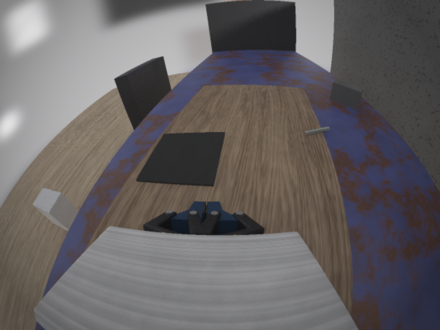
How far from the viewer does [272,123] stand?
0.266 meters

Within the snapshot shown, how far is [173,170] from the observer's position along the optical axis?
20.9 centimetres

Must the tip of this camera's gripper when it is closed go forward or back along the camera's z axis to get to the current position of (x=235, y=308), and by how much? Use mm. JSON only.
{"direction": "back", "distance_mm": 93}

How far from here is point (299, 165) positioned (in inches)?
7.70

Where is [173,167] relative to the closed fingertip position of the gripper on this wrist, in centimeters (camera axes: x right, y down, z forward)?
(-4.7, -3.5, 8.3)

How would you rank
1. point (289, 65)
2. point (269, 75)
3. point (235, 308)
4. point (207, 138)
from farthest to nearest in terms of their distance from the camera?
point (289, 65)
point (269, 75)
point (207, 138)
point (235, 308)

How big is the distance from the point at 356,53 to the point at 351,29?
0.159 meters

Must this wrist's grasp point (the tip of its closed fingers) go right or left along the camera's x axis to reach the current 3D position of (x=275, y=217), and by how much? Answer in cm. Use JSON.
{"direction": "right", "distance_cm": 6.1}

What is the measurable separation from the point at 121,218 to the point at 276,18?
1.248 m

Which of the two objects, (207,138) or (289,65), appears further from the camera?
(289,65)

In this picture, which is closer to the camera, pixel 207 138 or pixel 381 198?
pixel 381 198

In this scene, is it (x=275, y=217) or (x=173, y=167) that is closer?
(x=275, y=217)

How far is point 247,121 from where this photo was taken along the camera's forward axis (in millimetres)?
278

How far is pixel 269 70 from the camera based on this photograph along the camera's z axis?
0.525 m

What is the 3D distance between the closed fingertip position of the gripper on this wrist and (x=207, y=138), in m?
0.142

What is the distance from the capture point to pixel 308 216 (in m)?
0.147

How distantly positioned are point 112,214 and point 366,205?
28.6 centimetres

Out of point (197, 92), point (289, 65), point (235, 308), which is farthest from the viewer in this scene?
point (289, 65)

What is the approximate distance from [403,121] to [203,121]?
73.5 centimetres

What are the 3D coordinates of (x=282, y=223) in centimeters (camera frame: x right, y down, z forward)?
(5.7, 5.3, 14.6)

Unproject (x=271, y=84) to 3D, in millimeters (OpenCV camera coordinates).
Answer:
(134, -211, 414)

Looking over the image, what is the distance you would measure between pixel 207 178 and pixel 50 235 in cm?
197.8

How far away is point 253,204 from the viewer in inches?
6.51

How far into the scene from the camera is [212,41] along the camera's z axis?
96.0cm

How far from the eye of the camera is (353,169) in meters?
0.180

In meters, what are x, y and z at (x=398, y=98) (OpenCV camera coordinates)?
(0.695, -0.257, 0.390)

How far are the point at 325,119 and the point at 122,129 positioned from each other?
8.646 feet
